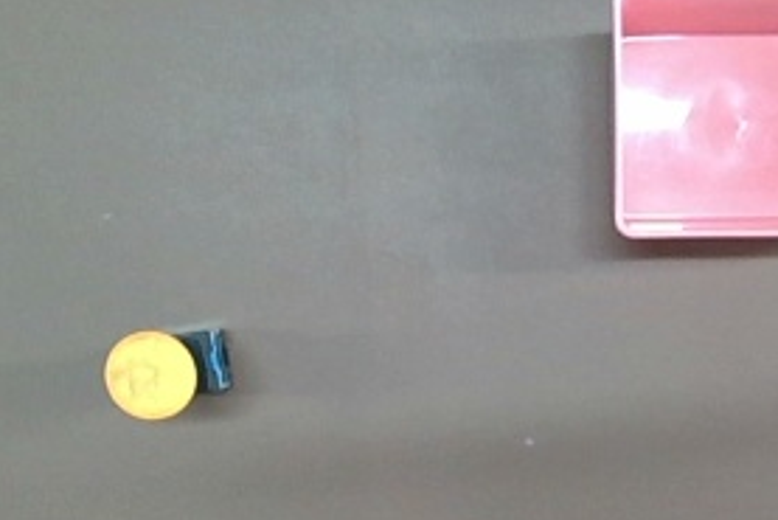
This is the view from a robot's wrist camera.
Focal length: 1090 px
The way the yellow button must go, vertically in the frame, to land at the pink bin at (776, 102) is up.
If the yellow button were picked up and set down at the pink bin at (776, 102), it would have traveled across the image to the right.
